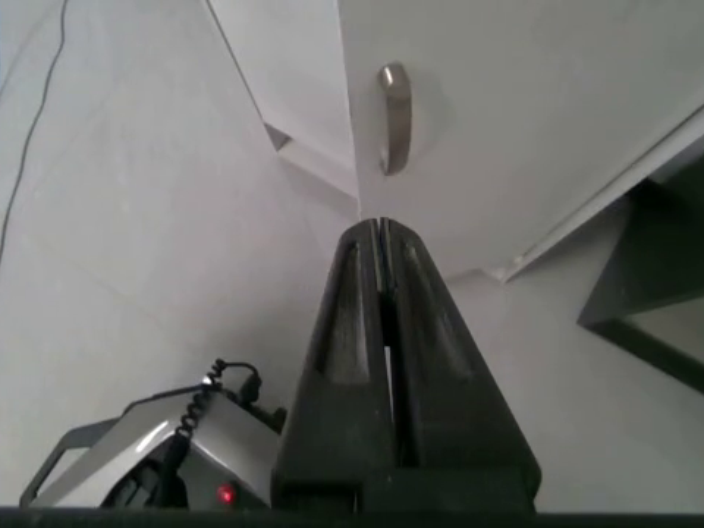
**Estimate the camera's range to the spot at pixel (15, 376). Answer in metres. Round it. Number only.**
1.07

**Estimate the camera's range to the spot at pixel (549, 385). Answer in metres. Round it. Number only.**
0.96

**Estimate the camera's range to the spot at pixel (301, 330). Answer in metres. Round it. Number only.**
1.04

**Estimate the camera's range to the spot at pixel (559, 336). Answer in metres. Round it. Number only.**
0.98

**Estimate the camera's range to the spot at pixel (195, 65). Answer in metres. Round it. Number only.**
1.17

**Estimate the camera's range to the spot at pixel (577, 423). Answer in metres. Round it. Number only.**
0.95

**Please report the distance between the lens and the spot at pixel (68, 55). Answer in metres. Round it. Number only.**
1.22

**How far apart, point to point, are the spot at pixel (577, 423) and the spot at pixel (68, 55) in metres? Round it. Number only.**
1.48

